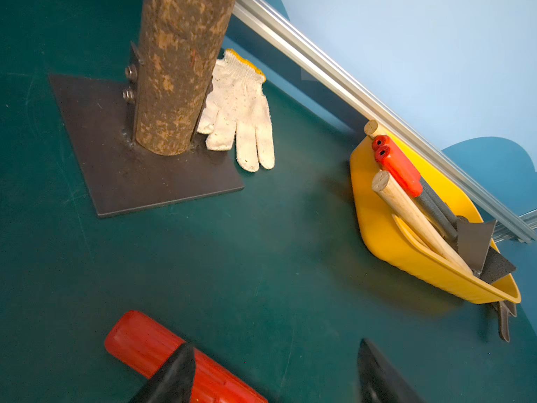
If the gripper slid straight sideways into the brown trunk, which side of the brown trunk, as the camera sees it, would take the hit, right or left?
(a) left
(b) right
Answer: b
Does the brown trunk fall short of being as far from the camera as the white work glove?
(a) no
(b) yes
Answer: b
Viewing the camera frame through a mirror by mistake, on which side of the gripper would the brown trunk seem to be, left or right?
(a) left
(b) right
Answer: b
